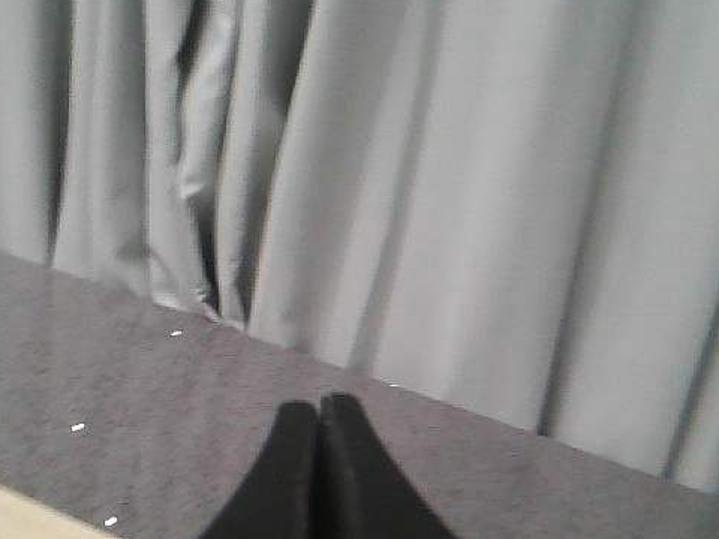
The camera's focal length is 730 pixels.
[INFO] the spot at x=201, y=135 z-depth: 66.4 cm
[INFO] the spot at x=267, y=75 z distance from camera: 64.4 cm
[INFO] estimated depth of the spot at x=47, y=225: 77.3 cm
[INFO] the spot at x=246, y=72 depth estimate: 64.2 cm
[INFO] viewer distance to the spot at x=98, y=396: 57.5 cm
